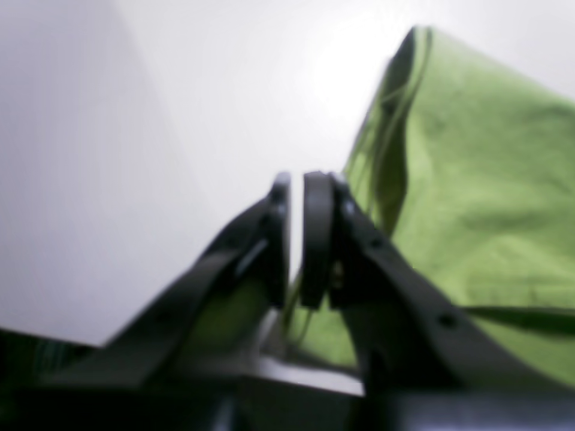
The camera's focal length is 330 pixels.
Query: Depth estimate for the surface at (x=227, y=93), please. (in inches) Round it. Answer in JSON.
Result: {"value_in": 6}
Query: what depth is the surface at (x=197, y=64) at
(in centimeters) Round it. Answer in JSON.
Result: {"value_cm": 16}
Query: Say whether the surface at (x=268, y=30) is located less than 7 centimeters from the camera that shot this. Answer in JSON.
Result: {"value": false}
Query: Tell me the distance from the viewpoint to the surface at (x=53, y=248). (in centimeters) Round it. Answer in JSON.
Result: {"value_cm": 15}
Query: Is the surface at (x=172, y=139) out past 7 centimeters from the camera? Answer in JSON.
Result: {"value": true}
